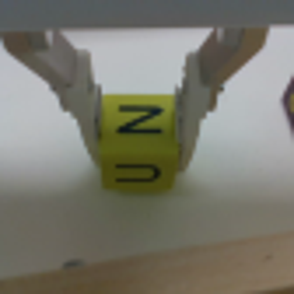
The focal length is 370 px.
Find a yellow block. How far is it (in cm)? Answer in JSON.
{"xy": [138, 145], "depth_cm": 18.1}
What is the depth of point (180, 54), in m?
0.249
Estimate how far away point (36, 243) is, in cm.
17.4
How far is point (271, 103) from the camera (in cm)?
23.1
